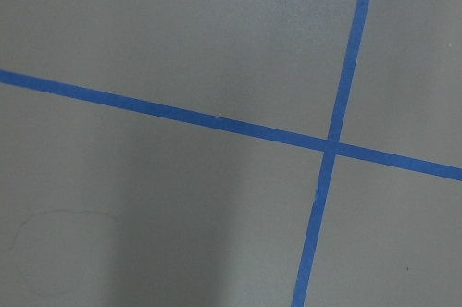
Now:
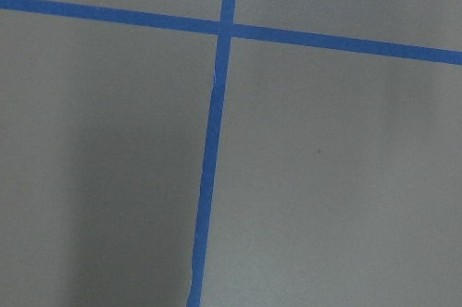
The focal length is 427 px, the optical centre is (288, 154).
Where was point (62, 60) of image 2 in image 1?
[179, 162]
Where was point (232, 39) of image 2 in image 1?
[337, 156]
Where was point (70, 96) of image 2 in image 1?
[183, 196]
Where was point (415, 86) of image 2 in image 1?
out of view
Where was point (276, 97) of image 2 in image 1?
[372, 213]
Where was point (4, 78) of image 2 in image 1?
[123, 173]
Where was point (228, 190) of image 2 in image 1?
[319, 296]
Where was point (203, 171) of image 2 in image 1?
[297, 277]
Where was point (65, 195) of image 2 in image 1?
[167, 288]
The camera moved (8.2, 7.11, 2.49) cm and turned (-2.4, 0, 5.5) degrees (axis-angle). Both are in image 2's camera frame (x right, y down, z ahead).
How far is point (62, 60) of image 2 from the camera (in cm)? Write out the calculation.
Same point in image 1: (179, 162)
Lens distortion: small
Without the rotation = (179, 162) rotated by (2.4, 0, -5.5) degrees = (179, 155)
Shift in x = 179 − 62 = 117 px
Pixels from centre = 179 − 288 = -109 px
Depth = (focal length × move right − pixels from centre × move ahead) / shift = (427 × 8.2 − (-109) × 2.49) / 117 = (3501.4 − (-271.41)) / 117 = 3772.81 / 117 = 32.2 cm
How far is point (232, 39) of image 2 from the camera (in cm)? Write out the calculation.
Same point in image 1: (337, 156)
Lens distortion: small
Without the rotation = (337, 156) rotated by (2.4, 0, -5.5) degrees = (336, 133)
Shift in x = 336 − 232 = 104 px
Pixels from centre = 336 − 288 = 48 px
Depth = (focal length × move right − pixels from centre × move ahead) / shift = (427 × 8.2 − 48 × 2.49) / 104 = (3501.4 − 119.52) / 104 = 3381.88 / 104 = 32.5 cm
